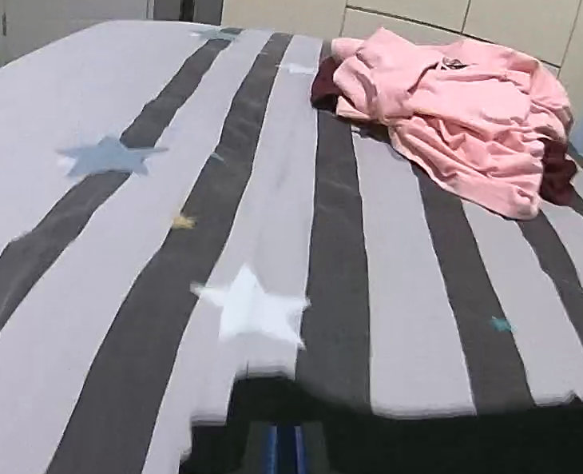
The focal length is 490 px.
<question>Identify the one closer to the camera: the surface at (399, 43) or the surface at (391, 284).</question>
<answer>the surface at (391, 284)</answer>
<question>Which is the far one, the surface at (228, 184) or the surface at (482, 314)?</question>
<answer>the surface at (228, 184)</answer>
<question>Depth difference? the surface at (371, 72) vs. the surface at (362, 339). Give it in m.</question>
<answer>0.293 m</answer>
